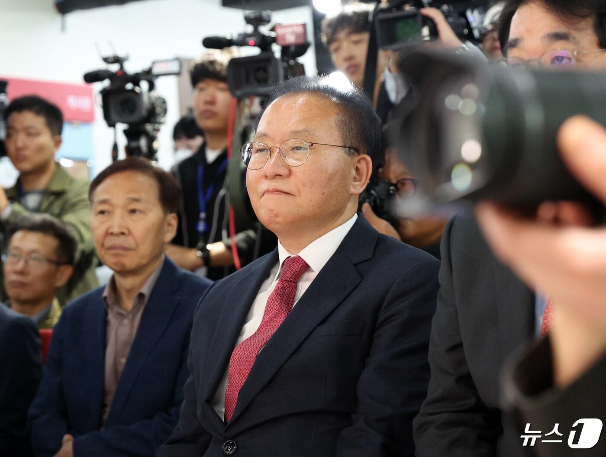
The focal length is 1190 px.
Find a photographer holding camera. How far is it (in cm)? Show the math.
Position in the image: (210, 179)
Edge pixels: (210, 278), (211, 52)
Span in the image = √((211 − 210)² + (278 − 52)²) = 226 px
Physical span ≈ 78.0 cm
Depth = focal length × physical span / span in the image = 1190 × 78.0 / 226 = 410.7 cm
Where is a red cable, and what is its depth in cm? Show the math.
Position in the image: (231, 208)
Edge pixels: (234, 98), (236, 268)
Span in the image = √((236 − 234)² + (268 − 98)²) = 170 px
Physical span ≈ 56.9 cm
Depth = focal length × physical span / span in the image = 1190 × 56.9 / 170 = 398.3 cm
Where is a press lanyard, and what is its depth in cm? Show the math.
Position in the image: (207, 195)
Edge pixels: (198, 234), (226, 157)
Span in the image = √((226 − 198)² + (234 − 157)²) = 82 px
Physical span ≈ 28.2 cm
Depth = focal length × physical span / span in the image = 1190 × 28.2 / 82 = 409.2 cm
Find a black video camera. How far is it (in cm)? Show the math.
Position in the image: (266, 60)
Edge pixels: (227, 71), (306, 36)
Span in the image = √((306 − 227)² + (71 − 36)²) = 86 px
Physical span ≈ 28.5 cm
Depth = focal length × physical span / span in the image = 1190 × 28.5 / 86 = 394.4 cm
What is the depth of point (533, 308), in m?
2.55
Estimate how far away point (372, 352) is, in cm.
284.2
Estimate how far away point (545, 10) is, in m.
2.83
